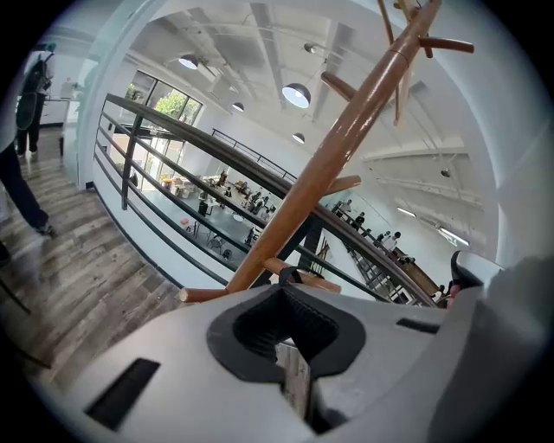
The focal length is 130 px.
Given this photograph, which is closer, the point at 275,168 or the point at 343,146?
the point at 343,146

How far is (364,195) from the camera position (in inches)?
209.67

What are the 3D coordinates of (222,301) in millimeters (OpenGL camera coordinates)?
(-37, -55, -77)

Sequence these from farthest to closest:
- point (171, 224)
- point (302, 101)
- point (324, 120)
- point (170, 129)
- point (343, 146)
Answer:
point (324, 120) → point (302, 101) → point (171, 224) → point (170, 129) → point (343, 146)

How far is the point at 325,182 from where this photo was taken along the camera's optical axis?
117 mm

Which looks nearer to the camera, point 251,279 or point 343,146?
point 343,146

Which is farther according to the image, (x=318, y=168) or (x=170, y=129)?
(x=170, y=129)

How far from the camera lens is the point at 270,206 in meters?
6.096

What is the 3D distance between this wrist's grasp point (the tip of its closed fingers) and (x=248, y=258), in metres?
0.064

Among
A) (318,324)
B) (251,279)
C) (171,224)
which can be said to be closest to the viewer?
(318,324)

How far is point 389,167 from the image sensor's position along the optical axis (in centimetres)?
389.1

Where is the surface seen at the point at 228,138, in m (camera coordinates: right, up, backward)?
(-2.279, 3.856, -5.334)

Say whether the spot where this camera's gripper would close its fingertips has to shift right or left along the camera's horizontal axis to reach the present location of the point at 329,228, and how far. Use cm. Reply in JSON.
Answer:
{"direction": "right", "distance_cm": 22.4}

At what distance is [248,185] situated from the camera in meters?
6.106

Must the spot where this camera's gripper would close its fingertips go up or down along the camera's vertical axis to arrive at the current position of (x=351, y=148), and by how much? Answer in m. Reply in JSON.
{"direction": "up", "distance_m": 0.120}

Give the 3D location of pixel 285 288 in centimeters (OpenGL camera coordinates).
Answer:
(0.6, -5.4, -9.7)

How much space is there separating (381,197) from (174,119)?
7318 millimetres

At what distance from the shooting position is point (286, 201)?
5.10 inches

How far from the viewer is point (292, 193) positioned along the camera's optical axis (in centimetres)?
12.5

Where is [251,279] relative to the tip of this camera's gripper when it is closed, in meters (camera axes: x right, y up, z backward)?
(-0.042, -0.025, -0.052)

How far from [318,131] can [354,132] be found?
594.6 cm

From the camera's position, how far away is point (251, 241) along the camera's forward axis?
17.187ft

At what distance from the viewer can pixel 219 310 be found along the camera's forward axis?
67mm

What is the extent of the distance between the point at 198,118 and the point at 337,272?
22.347 feet

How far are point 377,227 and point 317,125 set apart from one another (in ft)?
17.723

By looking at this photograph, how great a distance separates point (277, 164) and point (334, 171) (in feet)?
19.617

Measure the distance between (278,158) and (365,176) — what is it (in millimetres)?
3996
